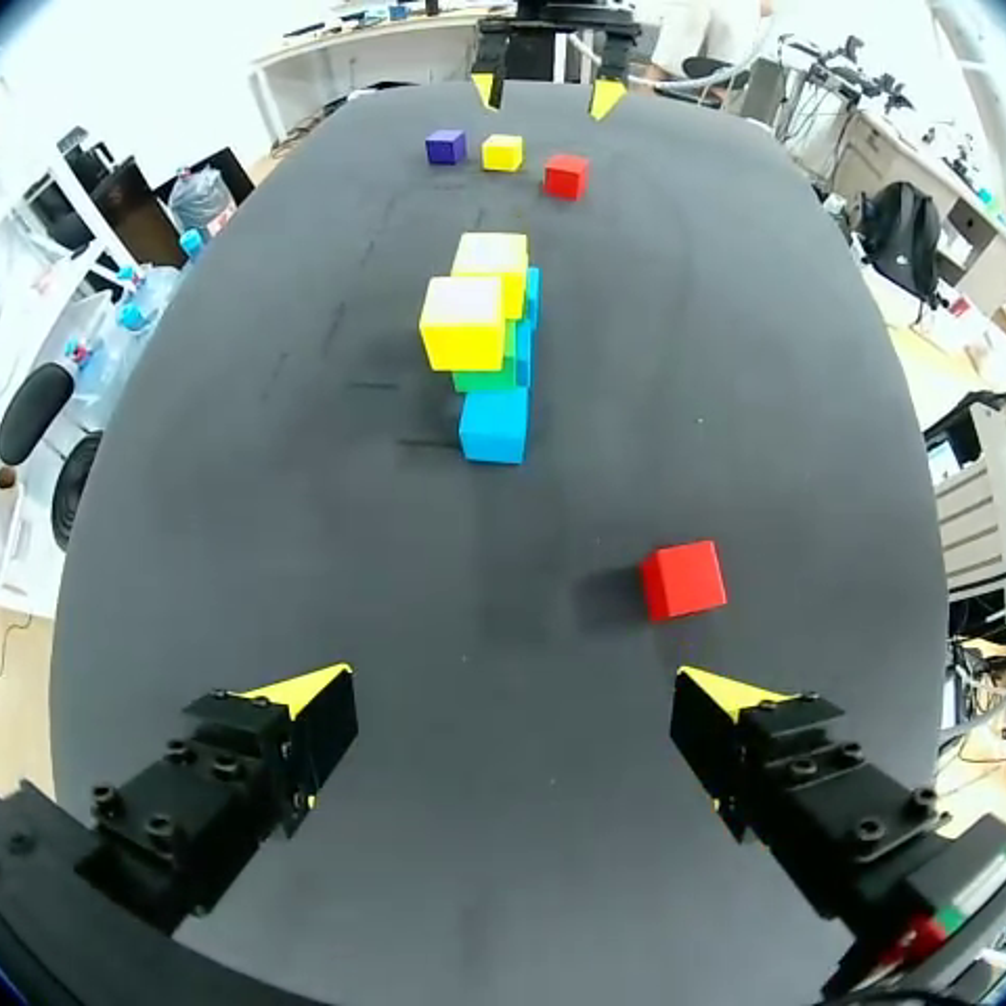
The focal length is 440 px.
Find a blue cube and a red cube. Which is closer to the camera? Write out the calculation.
Blue cube: pixel (495, 420), depth ≈ 20.8 cm
Red cube: pixel (682, 577), depth ≈ 18.6 cm
Compare the depths: 18.6 < 20.8
Closer: red cube
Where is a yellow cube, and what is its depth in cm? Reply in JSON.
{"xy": [462, 323], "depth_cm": 15.7}
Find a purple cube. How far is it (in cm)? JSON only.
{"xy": [447, 141], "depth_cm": 31.0}
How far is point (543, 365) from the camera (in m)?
0.254
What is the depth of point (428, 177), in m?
0.331
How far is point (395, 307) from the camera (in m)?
0.272
